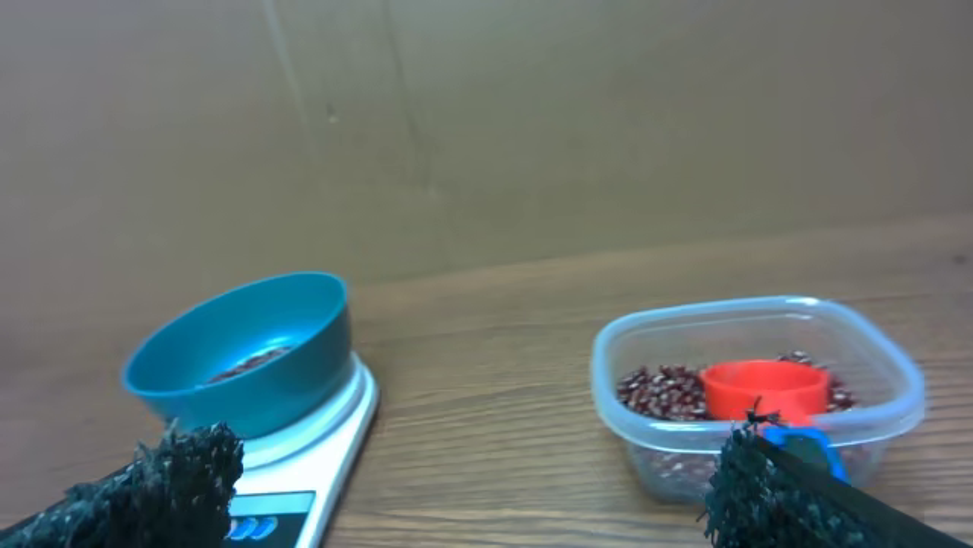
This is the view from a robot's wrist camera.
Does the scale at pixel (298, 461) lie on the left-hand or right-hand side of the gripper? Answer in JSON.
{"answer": "left"}
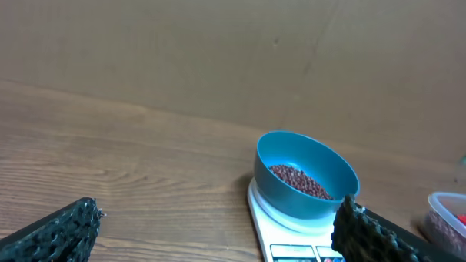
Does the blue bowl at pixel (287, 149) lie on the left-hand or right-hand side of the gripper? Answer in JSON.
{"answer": "right"}
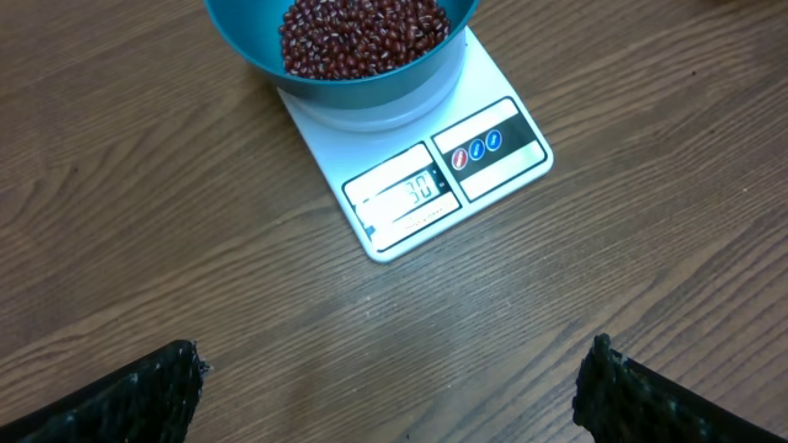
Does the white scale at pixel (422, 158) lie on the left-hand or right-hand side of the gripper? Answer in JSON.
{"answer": "right"}
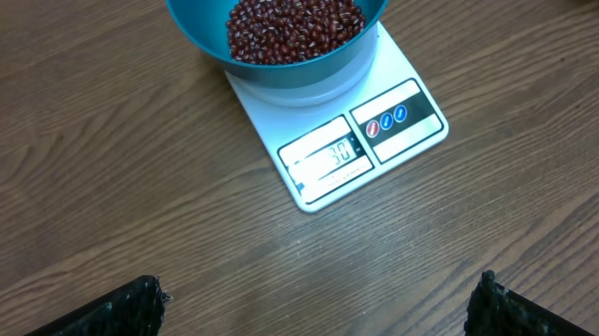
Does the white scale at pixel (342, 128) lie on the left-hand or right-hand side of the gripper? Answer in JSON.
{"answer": "right"}
